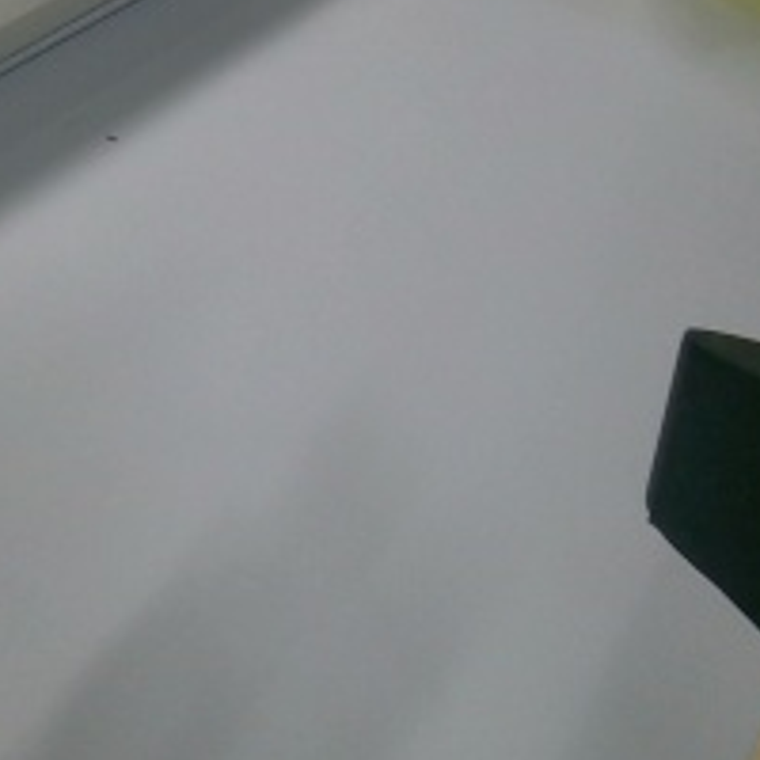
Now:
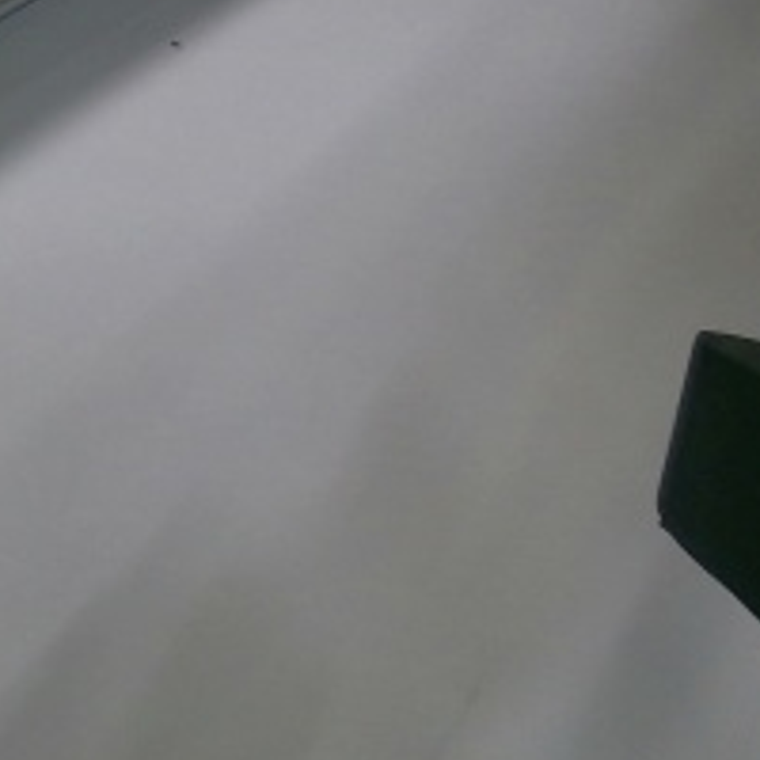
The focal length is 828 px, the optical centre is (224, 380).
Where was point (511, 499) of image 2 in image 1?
[417, 614]
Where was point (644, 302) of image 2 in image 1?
[554, 412]
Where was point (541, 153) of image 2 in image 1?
[462, 260]
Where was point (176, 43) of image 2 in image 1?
[115, 140]
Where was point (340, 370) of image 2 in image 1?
[257, 479]
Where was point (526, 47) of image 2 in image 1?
[452, 153]
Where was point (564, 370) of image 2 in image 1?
[474, 481]
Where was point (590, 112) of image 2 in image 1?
[511, 219]
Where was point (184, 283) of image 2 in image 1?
[109, 386]
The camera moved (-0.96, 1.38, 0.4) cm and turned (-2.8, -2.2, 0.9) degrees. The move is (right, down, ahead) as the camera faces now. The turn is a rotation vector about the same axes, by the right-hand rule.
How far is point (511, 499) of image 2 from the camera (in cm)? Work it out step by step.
Match in image 1: (417, 614)
Lens distortion: small
Corrected for the turn = (417, 614) rotated by (2.8, 2.2, -0.9) degrees = (452, 570)
Disparity in y = 570 - 499 = 71 px
Pixels from centre = 570 - 380 = 190 px
Depth = (focal length · move down - pixels from centre · move ahead) / disparity = (828 · 1.38 - 190 · 0.4) / 71 = (1142.64 - 76) / 71 = 1066.64 / 71 = 15.0 cm
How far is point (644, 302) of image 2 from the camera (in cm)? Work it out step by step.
Match in image 1: (554, 412)
Lens distortion: small
Corrected for the turn = (554, 412) rotated by (2.8, 2.2, -0.9) degrees = (591, 366)
Disparity in y = 366 - 302 = 64 px
Pixels from centre = 366 - 380 = -14 px
Depth = (focal length · move down - pixels from centre · move ahead) / disparity = (828 · 1.38 - (-14) · 0.4) / 64 = (1142.64 - (-5.6)) / 64 = 1148.24 / 64 = 17.9 cm
